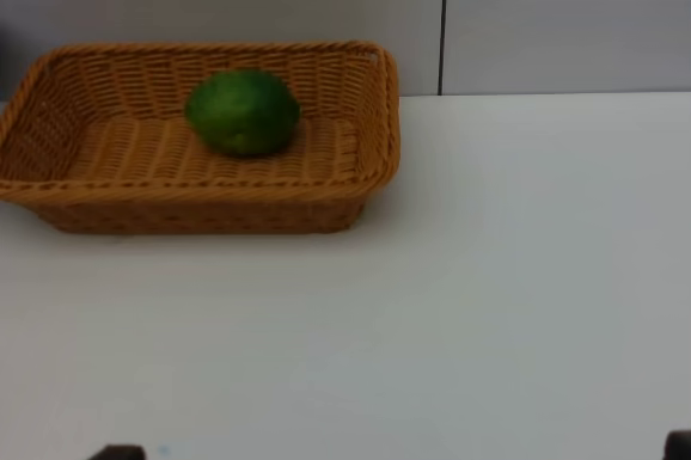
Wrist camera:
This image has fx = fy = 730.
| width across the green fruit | 4 inches |
